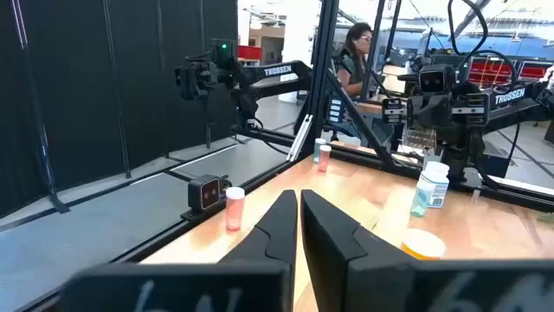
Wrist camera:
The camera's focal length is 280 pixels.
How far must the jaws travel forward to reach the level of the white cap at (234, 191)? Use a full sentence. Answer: The axial distance from the jaws to the white cap at (234, 191) is 10.5 inches.
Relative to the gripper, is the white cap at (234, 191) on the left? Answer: yes
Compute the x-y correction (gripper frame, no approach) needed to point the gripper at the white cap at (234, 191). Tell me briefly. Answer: Go 2.9 inches left and 5.4 inches down.
